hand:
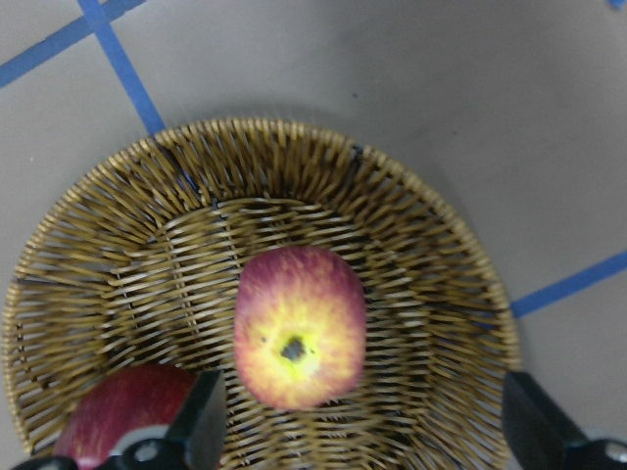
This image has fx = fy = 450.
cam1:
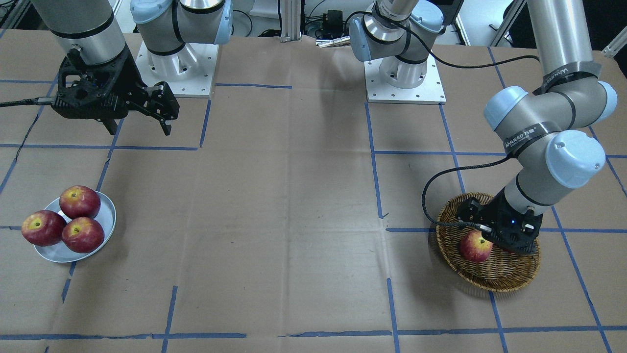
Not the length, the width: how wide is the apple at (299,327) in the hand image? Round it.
About 5 centimeters across.
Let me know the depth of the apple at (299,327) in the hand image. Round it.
The depth is 18 centimeters.
